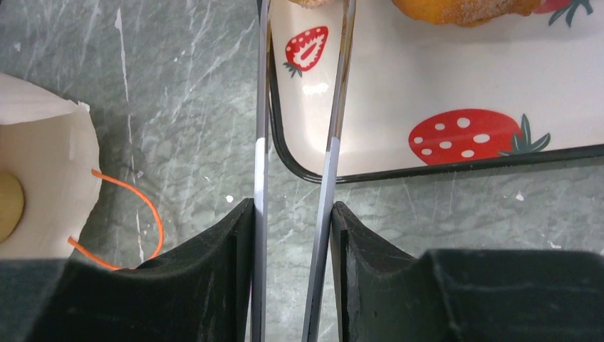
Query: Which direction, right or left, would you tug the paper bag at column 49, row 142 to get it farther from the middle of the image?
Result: left
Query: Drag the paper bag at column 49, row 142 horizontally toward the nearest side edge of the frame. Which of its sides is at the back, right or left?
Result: right
